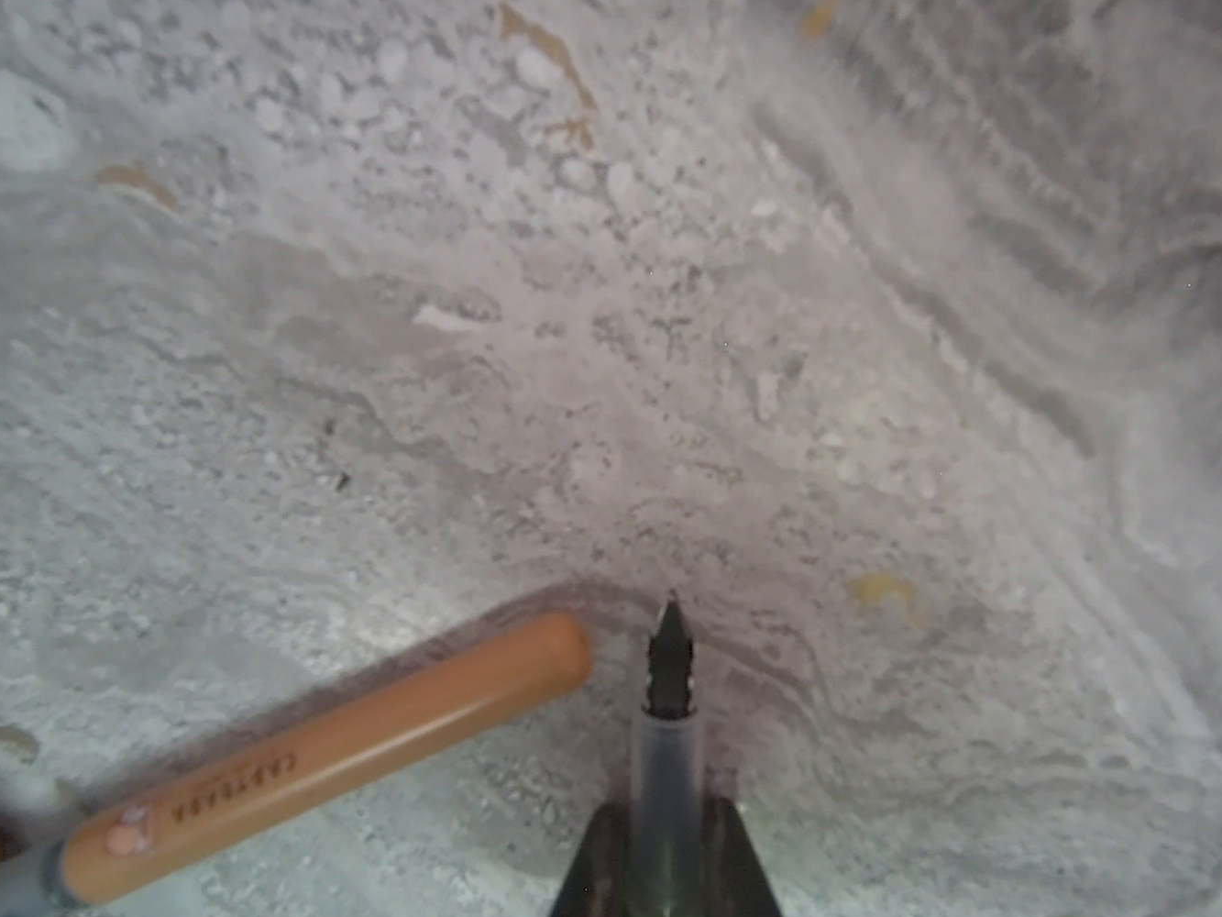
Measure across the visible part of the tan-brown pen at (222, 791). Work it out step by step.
Real size ≈ 1.1 cm
Edges: (210, 764), (244, 838)
Apparent size = √((244 - 210)² + (838 - 764)²) = 81 px
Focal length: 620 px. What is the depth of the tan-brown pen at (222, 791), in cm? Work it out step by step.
Depth = focal length × real size / apparent size = 620 × 1.1 / 81 = 8.4 cm
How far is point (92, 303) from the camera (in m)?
0.078
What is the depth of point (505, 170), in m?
0.074
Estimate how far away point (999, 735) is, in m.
0.092
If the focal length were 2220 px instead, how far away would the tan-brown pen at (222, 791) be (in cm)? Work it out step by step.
Depth = focal length × real size / apparent size = 2220 × 1.1 / 81 = 30.1 cm
